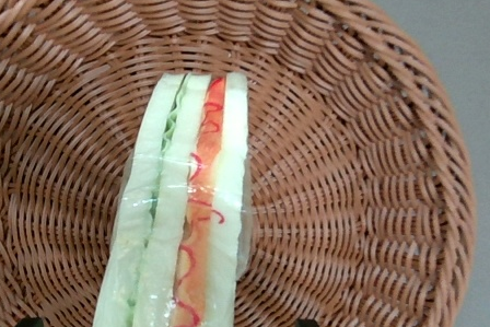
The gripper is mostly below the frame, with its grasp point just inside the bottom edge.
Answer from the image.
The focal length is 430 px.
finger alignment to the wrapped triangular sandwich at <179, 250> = 0.3 centimetres to the right; 2.9 centimetres up
